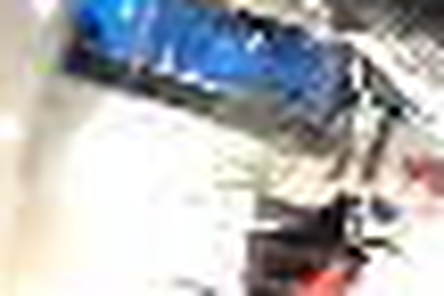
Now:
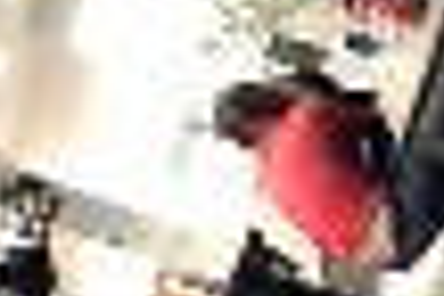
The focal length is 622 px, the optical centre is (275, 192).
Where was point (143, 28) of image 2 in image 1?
[130, 181]
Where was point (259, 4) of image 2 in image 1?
[247, 163]
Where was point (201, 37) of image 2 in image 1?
[188, 192]
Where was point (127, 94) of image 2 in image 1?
[109, 245]
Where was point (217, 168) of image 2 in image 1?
out of view
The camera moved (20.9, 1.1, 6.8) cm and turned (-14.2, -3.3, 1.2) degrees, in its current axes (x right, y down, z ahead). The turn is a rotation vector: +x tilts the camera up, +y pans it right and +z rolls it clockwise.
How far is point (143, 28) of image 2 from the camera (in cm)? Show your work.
In image 1: (130, 181)
Lens distortion: too large to triangulate
Depth ~ 634.0 cm
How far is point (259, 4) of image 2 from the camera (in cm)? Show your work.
In image 1: (247, 163)
Lens distortion: too large to triangulate
Depth ~ 629.1 cm
